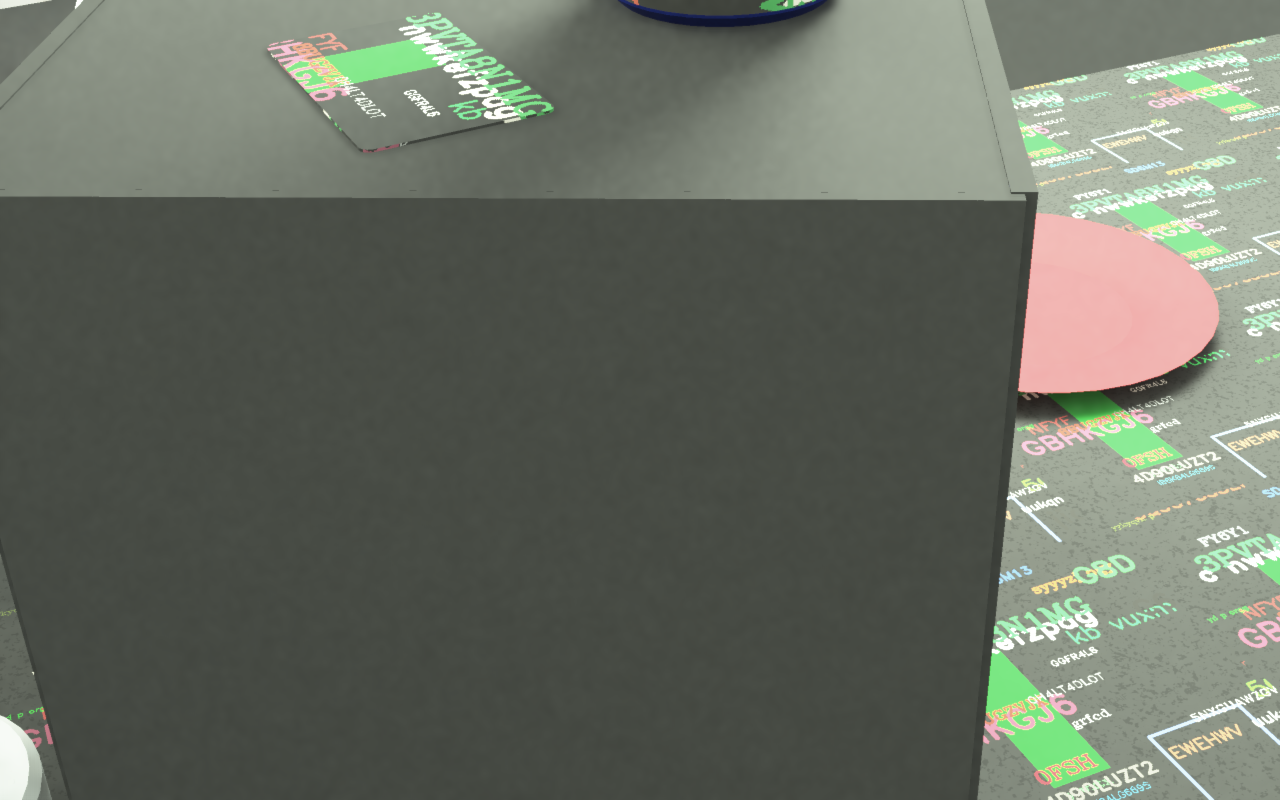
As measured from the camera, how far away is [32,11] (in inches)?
133.55

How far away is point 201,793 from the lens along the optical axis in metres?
0.53

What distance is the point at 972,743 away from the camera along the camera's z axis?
19.71 inches

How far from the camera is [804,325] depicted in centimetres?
43.2

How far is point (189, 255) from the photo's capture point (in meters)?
0.43

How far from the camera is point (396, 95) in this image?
47.3 centimetres

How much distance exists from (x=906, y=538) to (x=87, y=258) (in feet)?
0.72

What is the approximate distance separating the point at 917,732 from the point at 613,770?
0.09 metres

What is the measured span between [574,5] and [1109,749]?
383 millimetres

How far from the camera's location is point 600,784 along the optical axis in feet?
1.70

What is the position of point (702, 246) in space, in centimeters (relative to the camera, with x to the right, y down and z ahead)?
(1.5, -3.7, 42.2)

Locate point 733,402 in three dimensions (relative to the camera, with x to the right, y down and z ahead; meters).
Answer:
(0.024, 0.001, 0.445)

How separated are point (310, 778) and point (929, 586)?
0.20 meters

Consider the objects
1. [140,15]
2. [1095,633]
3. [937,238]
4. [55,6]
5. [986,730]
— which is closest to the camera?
[937,238]

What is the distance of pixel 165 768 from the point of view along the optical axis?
20.80 inches

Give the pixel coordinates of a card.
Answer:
(406, 82)

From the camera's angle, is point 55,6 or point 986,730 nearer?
point 986,730

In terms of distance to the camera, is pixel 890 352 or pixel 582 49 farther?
pixel 582 49
